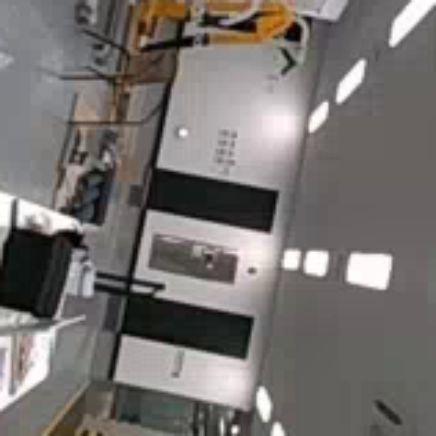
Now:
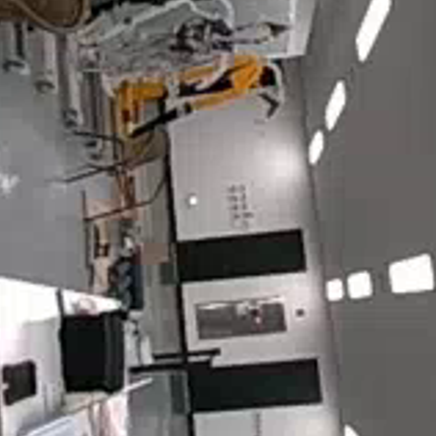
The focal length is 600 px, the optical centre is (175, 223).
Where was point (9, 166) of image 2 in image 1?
[6, 46]
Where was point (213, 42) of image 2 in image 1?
out of view
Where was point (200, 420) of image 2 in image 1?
[126, 343]
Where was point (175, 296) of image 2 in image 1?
[137, 220]
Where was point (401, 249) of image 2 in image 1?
[367, 243]
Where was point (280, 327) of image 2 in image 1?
[229, 278]
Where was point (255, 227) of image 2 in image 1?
[234, 176]
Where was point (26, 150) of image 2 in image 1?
[27, 34]
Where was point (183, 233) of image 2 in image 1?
[163, 161]
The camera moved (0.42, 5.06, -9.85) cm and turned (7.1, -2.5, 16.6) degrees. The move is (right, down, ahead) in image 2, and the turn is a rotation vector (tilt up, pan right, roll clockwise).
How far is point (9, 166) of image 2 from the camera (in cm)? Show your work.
Same point in image 1: (6, 46)
Lens distortion: small
Corrected for the turn = (6, 46) rotated by (-7.1, 2.5, -16.6) degrees = (6, 174)
Parallax in y = 174 - 166 = 8 px, too small to triangulate
Depth: about 336.0 cm
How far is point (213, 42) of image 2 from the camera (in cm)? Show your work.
Same point in image 1: out of view, so can't triangulate
Depth: about 427.9 cm
